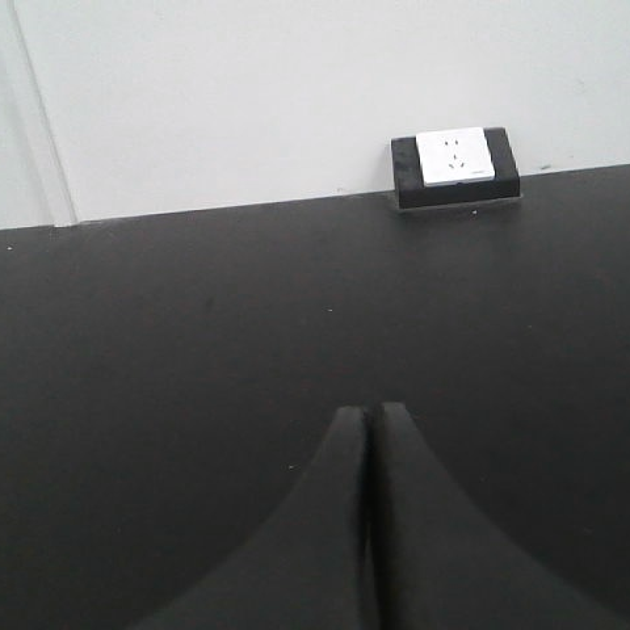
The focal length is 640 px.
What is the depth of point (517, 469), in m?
0.350
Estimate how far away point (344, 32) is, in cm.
78.7
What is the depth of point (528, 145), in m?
0.863
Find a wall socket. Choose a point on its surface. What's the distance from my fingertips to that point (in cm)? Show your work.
Where the fingertips would meet: at (371, 445), depth ≈ 12.0 cm
Wall socket: at (456, 156), depth ≈ 80.6 cm
Ahead = object depth − fingertip depth = 80.6 − 12.0 = 68.6 cm
Right of the fingertips ≈ 10.6 cm
Down from the fingertips ≈ -18.9 cm
Total distance = √(ahead² + right² + down²) = √(68.6² + 10.6² + (-18.9)²) = 71.9 cm
